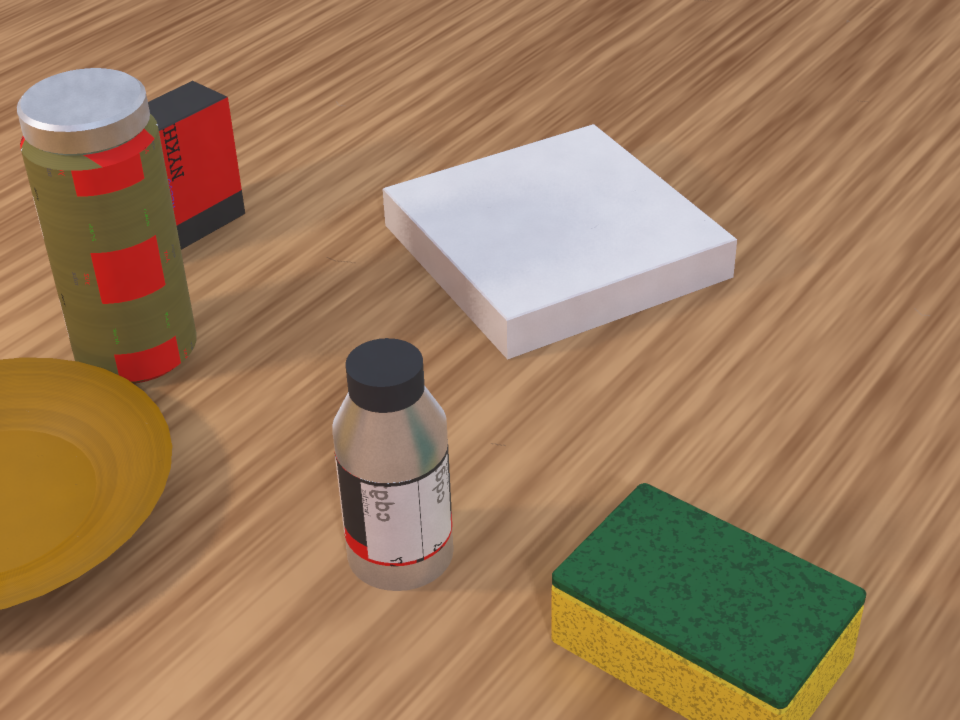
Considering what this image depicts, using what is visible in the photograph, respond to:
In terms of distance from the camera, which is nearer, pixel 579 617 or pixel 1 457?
pixel 579 617

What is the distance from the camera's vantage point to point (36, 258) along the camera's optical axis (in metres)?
0.81

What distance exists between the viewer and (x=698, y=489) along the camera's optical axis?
2.136 ft

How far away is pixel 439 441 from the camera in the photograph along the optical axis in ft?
1.88

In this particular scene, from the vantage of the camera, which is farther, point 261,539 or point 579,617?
point 261,539

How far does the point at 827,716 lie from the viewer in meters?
0.55

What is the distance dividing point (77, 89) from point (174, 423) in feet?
0.53

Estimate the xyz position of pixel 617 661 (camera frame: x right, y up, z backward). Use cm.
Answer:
(5.3, -11.6, -56.1)

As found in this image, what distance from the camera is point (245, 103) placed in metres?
0.94

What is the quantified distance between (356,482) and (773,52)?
0.54 m

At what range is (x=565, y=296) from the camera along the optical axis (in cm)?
72.4

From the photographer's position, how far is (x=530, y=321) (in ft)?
2.36

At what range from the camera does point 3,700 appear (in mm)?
569

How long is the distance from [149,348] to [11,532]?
0.12 m

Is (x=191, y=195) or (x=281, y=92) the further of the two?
(x=281, y=92)

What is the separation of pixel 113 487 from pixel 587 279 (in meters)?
0.25

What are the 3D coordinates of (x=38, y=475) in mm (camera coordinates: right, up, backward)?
(-202, -53, -663)
